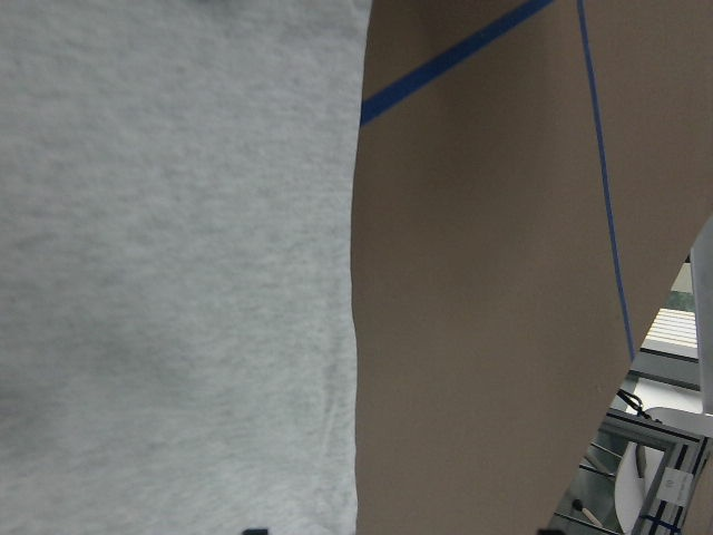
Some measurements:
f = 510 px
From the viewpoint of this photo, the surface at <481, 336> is 354 mm away.
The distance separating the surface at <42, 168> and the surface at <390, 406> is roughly 209 mm.
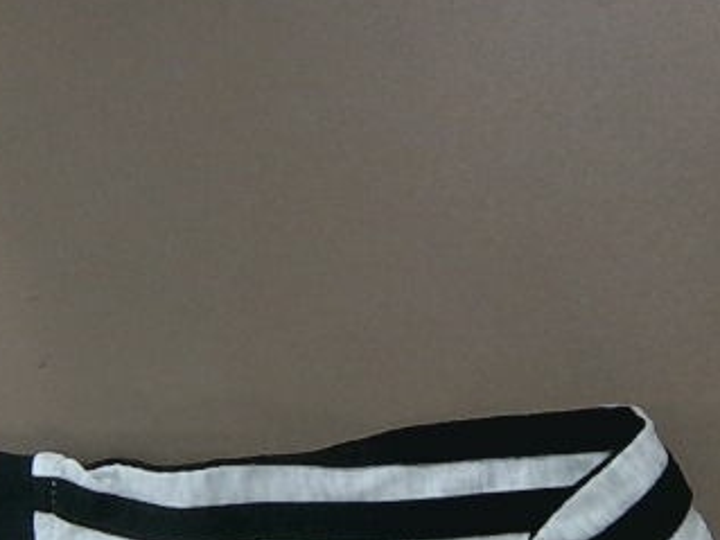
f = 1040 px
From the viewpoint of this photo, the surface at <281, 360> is 301 mm away.
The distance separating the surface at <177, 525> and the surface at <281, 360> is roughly 57 mm.
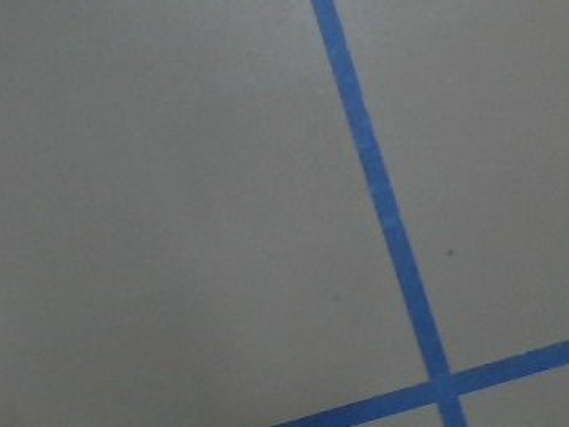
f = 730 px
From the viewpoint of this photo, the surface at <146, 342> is 337 mm away.
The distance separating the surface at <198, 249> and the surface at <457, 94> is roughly 139 mm.
